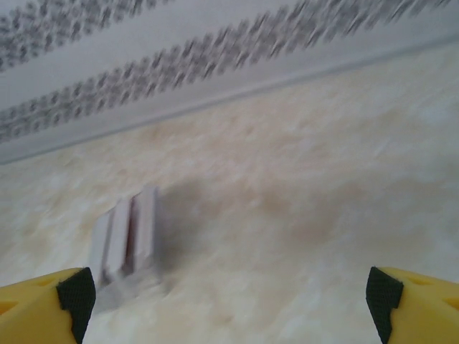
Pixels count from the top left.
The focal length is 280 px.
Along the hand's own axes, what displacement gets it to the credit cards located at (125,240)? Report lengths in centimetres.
Go 10.4 cm left, 10.9 cm down and 15.7 cm forward.
